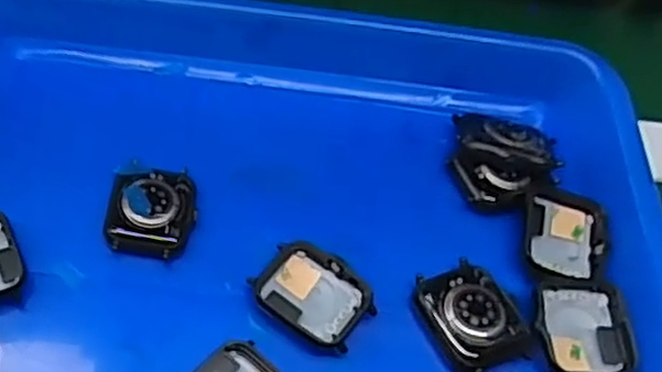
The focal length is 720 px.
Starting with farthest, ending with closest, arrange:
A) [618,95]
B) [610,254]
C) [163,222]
1. [618,95]
2. [610,254]
3. [163,222]

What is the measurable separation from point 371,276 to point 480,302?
1.73 inches

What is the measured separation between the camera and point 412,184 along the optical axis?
0.35 meters

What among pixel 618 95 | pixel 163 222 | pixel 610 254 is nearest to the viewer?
pixel 163 222

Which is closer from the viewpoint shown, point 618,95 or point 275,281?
point 275,281

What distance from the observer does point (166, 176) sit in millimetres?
310

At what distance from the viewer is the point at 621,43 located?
6.354 ft

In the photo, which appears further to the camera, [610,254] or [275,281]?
[610,254]

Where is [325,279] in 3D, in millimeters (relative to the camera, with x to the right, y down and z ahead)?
(-3, 40, 308)

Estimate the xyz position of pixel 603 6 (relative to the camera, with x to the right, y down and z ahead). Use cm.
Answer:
(61.4, -41.3, 195.5)

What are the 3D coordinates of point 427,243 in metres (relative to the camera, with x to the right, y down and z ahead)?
(0.040, 0.027, 0.331)

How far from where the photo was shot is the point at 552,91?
0.40 metres

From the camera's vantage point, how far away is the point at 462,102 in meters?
0.41

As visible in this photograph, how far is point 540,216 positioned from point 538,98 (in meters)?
0.08

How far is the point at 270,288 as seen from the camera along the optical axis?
296mm

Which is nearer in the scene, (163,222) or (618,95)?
(163,222)

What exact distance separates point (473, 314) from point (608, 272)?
0.07 m

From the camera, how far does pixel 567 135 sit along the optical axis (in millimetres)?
393

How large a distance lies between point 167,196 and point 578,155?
0.20 metres

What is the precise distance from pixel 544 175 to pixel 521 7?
1742 mm

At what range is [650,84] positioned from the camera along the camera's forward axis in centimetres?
191.8

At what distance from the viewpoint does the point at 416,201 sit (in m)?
0.35

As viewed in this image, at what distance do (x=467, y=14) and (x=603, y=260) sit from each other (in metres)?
1.77
